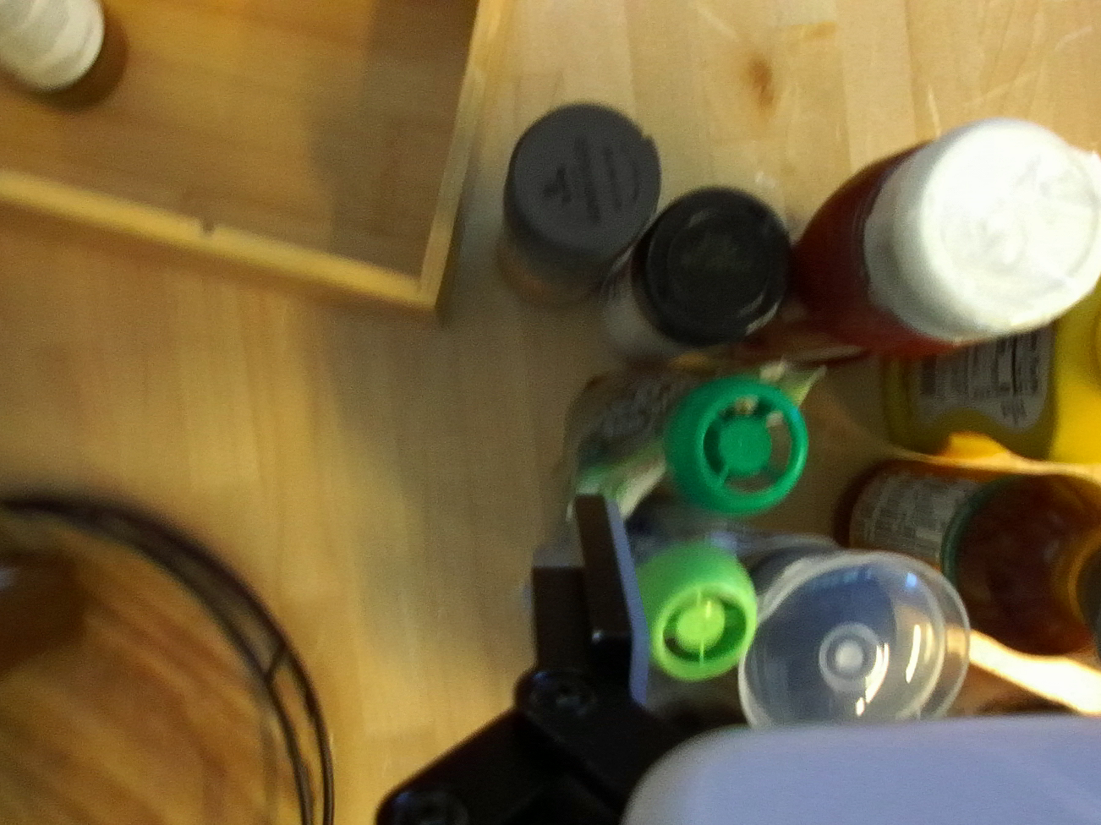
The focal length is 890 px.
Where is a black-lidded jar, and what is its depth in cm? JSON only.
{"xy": [582, 176], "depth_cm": 24.8}
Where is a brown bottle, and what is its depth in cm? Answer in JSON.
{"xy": [1016, 531], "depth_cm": 25.7}
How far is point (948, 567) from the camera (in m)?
0.280
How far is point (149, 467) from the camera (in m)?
0.359
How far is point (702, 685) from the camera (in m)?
0.256
